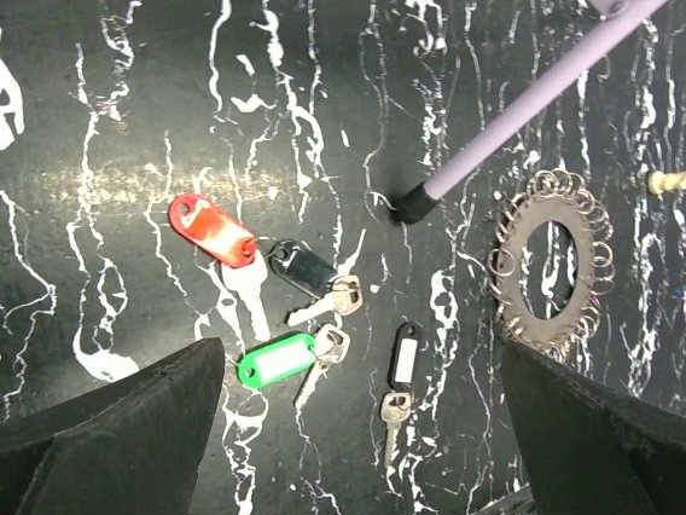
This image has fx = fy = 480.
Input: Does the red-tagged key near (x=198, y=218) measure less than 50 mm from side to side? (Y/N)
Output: Y
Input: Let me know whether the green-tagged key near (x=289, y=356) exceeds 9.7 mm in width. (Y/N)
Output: Y
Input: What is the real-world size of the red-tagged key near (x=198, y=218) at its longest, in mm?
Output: 49 mm
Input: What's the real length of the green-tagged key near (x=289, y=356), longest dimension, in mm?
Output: 46 mm
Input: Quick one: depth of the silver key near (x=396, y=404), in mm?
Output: 327 mm
